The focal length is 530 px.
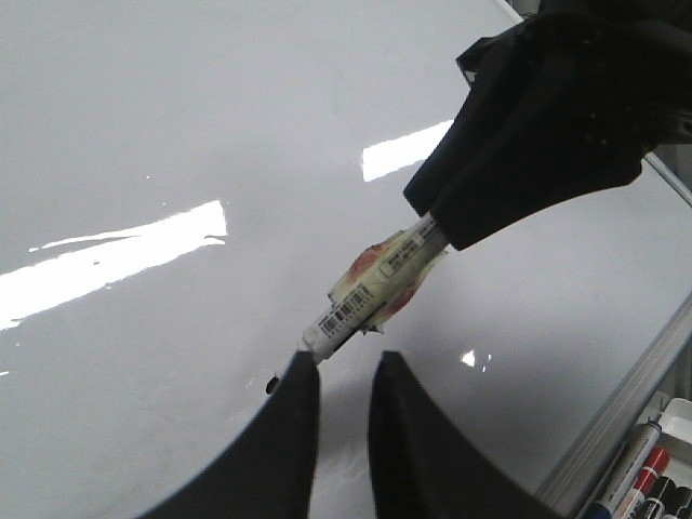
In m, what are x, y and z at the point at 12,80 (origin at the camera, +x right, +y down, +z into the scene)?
(-0.166, -0.078, 0.267)

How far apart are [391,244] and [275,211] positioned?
11.9 centimetres

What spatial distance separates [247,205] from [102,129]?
0.082m

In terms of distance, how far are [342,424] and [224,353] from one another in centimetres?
6.4

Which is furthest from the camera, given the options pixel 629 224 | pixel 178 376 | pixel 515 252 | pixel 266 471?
pixel 629 224

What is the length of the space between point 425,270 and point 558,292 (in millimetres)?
214

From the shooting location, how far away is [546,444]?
302 millimetres

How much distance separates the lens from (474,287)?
33.8cm

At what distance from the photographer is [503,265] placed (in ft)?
1.187

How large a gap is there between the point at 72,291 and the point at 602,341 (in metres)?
0.330

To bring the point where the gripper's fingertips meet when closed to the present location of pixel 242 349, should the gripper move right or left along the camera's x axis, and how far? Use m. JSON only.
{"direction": "left", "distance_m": 0.047}

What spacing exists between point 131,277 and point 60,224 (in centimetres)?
3.9

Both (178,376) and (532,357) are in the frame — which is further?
(532,357)

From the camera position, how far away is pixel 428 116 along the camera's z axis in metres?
0.419

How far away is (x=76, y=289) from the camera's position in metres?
0.228

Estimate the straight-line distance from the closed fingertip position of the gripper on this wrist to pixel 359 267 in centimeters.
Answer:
8.2

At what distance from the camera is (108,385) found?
0.701ft

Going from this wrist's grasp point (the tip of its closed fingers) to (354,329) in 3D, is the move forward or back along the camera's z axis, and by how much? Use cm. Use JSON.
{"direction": "forward", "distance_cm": 7.3}

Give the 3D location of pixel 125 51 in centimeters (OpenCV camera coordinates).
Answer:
(-12.8, -10.8, 31.1)

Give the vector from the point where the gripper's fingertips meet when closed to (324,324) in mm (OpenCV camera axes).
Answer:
(-7, -2, 75)

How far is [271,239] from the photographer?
0.939 feet

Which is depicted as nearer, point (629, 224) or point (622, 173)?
point (622, 173)

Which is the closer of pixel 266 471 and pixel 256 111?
pixel 266 471

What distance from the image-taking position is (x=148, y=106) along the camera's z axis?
29.7 centimetres

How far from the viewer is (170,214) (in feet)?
0.876

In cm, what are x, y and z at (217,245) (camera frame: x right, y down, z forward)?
(-6.5, 0.4, 26.9)

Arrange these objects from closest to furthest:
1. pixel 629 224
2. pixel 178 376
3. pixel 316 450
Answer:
pixel 316 450, pixel 178 376, pixel 629 224
